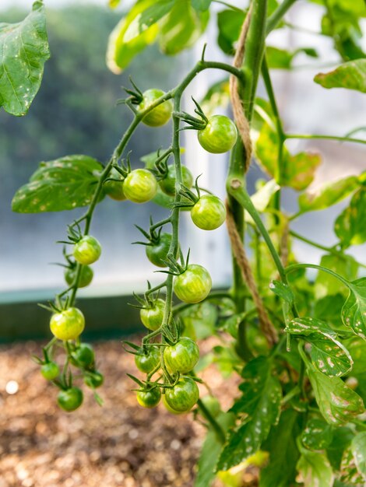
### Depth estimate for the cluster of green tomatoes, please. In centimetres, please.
55.7

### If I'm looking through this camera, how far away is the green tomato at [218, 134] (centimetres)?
51.9

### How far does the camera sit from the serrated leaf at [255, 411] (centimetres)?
64.7

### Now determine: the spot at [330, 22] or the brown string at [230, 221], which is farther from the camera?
spot at [330, 22]

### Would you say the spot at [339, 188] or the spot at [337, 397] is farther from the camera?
spot at [339, 188]

